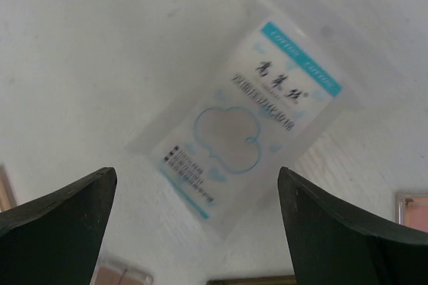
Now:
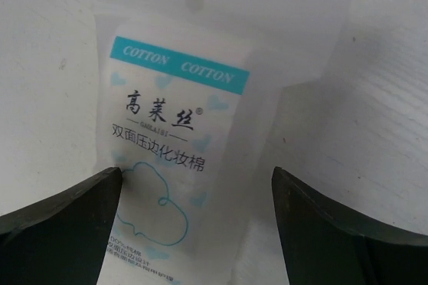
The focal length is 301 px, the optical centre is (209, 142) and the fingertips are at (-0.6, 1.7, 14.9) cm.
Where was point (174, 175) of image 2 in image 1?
[268, 126]
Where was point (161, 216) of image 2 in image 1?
[241, 149]
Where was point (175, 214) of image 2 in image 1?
[253, 152]
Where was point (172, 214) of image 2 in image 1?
[251, 151]
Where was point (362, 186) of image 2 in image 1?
[350, 186]
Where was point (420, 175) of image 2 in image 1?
[385, 190]
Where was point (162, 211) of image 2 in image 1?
[244, 146]
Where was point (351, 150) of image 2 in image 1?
[354, 161]
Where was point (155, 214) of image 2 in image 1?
[237, 147]
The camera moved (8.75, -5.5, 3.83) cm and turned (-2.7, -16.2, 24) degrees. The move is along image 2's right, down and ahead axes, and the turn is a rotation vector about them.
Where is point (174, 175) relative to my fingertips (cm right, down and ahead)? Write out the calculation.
In image 1: (268, 126)
Lens distortion: small
Without the rotation = (268, 126) rotated by (2.7, 16.2, -24) degrees = (346, 66)
Parallax in x = 346 − 174 = 172 px
Pixels from centre = 346 − 209 = 137 px
Depth = (focal length × move right − pixels from centre × move ahead) / parallax = (301 × 8.75 − 137 × 3.83) / 172 = (2633.75 − 524.71) / 172 = 2109.04 / 172 = 12.3 cm
Right of the camera = (x − centre x) × depth / focal length = (174 − 209) × 12.3 / 301 = -1.4 cm
Down from the camera = (y − centre y) × depth / focal length = (175 − 142) × 12.3 / 301 = 1.3 cm
Offset = (right, down, depth) − fingertips = (-1.4, 1.3, 12.3) − (-0.6, 1.7, 14.9) = (-0.8, -0.4, -2.6) cm
Between the fingers? no
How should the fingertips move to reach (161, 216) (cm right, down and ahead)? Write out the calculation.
In image 1: (241, 149)
Lens distortion: small
Without the rotation = (241, 149) rotated by (2.7, 16.2, -24) degrees = (327, 102)
Parallax in x = 327 − 161 = 166 px
Pixels from centre = 327 − 209 = 118 px
Depth = (focal length × move right − pixels from centre × move ahead) / parallax = (301 × 8.75 − 118 × 3.83) / 166 = (2633.75 − 451.94) / 166 = 2181.81 / 166 = 13.1 cm
Right of the camera = (x − centre x) × depth / focal length = (161 − 209) × 13.1 / 301 = -2.1 cm
Down from the camera = (y − centre y) × depth / focal length = (216 − 142) × 13.1 / 301 = 3.2 cm
Offset = (right, down, depth) − fingertips = (-2.1, 3.2, 13.1) − (-0.6, 1.7, 14.9) = (-1.5, 1.5, -1.8) cm
Between the fingers? yes
